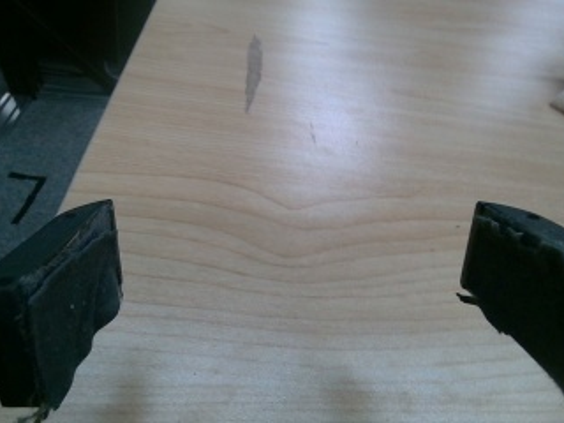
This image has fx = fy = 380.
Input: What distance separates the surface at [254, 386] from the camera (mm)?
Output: 112 mm
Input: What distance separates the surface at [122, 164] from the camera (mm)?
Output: 161 mm
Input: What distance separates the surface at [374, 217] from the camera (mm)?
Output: 167 mm
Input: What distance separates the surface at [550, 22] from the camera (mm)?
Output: 380 mm
